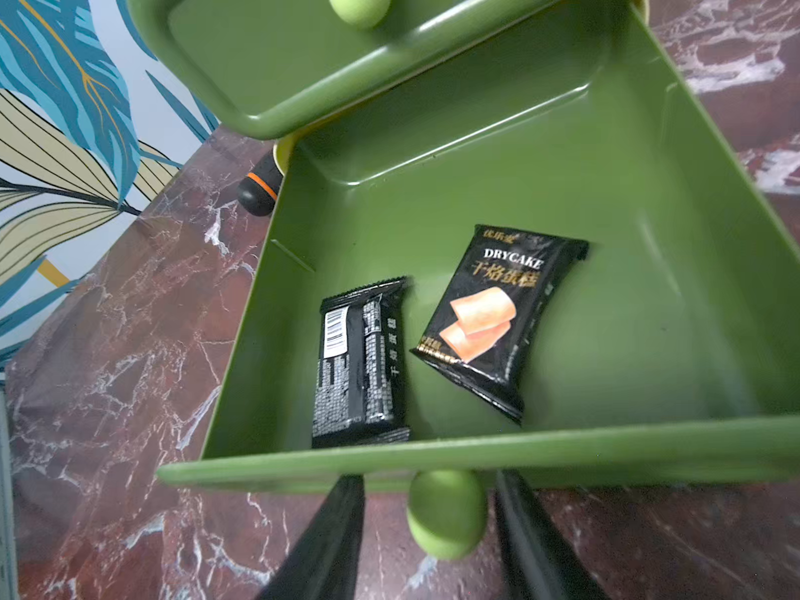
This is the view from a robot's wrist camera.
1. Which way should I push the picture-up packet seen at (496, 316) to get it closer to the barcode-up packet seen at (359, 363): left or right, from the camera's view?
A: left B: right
A
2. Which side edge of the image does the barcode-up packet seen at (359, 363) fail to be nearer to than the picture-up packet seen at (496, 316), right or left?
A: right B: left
A
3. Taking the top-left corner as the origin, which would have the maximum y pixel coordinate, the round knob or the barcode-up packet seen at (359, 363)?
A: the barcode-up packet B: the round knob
B
